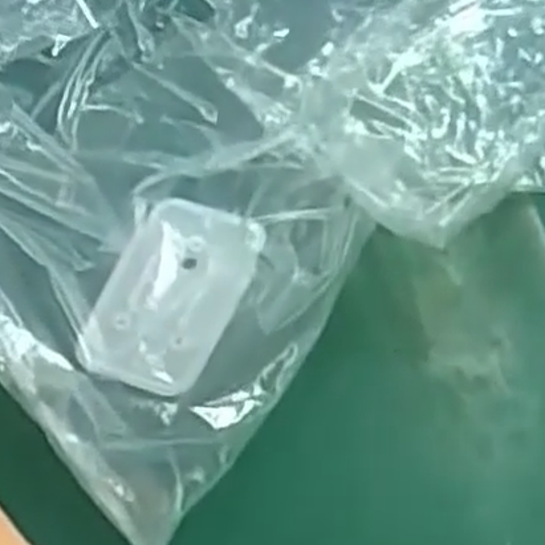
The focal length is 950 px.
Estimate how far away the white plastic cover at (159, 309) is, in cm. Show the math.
Opposite edges: (218, 209), (126, 385)
Physical size: about 6.5 cm
Apparent size = sqrt((218 - 126)^2 + (385 - 209)^2) = 199 px
Distance = focal length * physical size / apparent size = 950 * 6.5 / 199 = 31.0 cm
